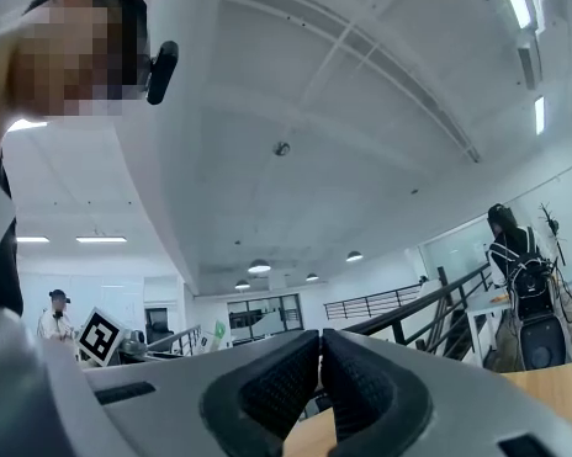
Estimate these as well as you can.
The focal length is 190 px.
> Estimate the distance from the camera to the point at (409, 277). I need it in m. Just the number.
4.80
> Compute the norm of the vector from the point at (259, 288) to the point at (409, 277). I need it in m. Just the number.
5.31
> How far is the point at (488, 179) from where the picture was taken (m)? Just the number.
2.73
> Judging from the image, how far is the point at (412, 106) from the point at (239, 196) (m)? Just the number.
3.40
